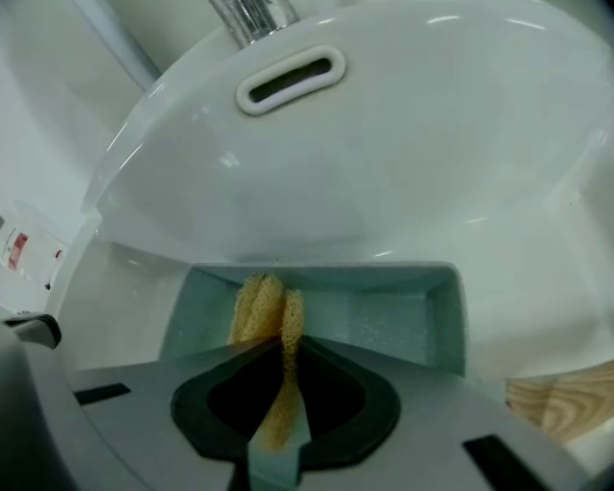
closer one (the sponge at pixel x=262, y=305, point x=211, y=283) = the sponge at pixel x=262, y=305
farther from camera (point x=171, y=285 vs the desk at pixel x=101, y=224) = not found
